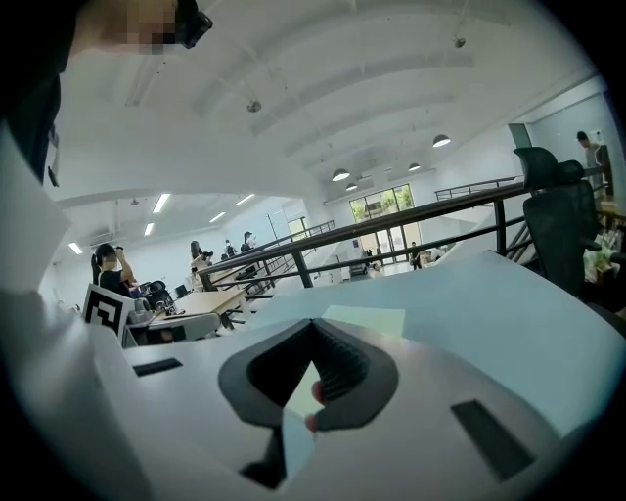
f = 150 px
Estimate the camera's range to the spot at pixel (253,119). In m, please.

2.548 meters, roughly.

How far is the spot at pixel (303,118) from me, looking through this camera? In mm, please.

The depth is 2989 millimeters.

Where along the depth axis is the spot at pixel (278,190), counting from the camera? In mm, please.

I'd say 3904 millimeters.

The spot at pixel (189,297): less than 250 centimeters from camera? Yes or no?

Yes

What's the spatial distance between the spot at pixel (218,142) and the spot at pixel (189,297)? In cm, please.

approx 274.7 centimeters

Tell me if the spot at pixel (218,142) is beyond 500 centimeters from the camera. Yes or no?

No

